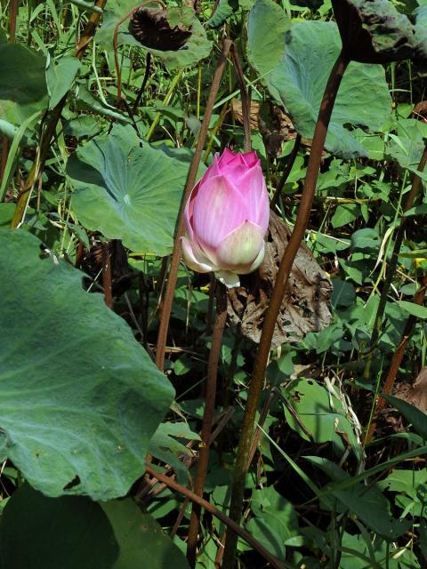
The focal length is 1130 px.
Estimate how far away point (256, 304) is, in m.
1.230
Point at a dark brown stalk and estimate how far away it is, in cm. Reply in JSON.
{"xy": [277, 304], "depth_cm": 98.7}
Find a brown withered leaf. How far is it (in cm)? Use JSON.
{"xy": [295, 299], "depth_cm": 127.5}
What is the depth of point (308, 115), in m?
1.245
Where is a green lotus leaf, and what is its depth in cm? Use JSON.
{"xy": [129, 189], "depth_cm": 128.8}
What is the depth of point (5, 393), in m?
0.968
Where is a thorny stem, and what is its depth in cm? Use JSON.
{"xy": [185, 196], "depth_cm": 114.8}
